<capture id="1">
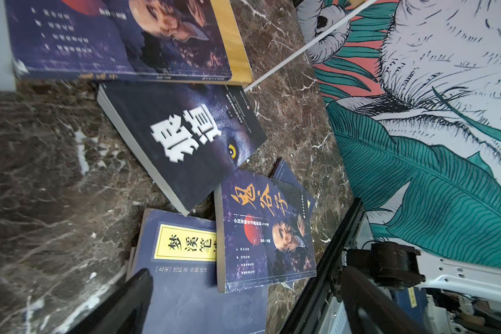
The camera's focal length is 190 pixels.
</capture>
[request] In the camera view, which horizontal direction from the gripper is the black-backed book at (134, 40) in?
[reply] Left.
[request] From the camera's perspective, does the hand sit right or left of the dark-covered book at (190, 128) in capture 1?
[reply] Right.
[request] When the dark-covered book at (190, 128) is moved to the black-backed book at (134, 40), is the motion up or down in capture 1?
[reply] Up.
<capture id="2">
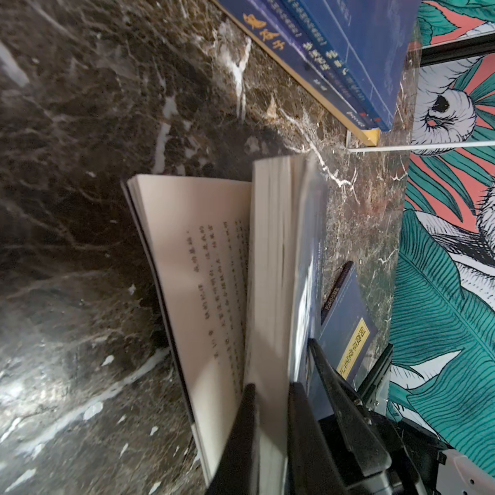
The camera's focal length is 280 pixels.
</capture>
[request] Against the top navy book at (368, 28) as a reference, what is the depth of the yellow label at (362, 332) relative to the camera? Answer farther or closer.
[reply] Farther.
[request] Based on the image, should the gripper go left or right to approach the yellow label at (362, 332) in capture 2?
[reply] Right.
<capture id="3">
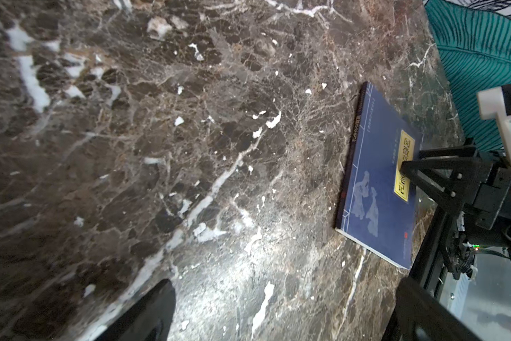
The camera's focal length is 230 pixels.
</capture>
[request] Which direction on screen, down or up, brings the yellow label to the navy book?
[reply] Down.
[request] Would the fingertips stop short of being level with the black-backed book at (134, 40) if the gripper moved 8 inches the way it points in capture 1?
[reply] No.
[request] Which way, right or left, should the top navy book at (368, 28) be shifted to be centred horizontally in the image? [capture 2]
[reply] Left.
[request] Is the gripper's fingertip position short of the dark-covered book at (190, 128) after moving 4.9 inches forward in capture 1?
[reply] Yes.
